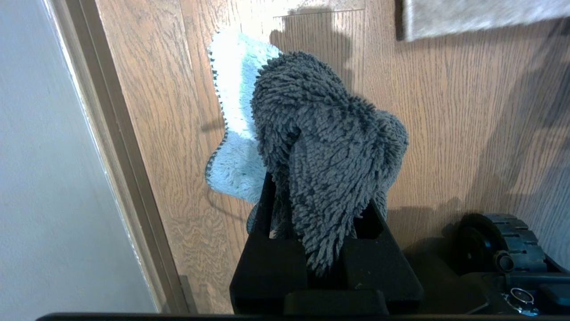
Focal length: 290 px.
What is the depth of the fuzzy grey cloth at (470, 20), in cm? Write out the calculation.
Real size ≈ 19.2 cm
Endpoints: (403, 20), (539, 20)
Size in the image = 539 − 403 = 136 px
Depth = focal length × real size / size in the image = 290 × 19.2 / 136 = 40.9 cm
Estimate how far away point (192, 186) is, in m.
0.56
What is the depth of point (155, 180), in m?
0.56
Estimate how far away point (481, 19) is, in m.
0.42
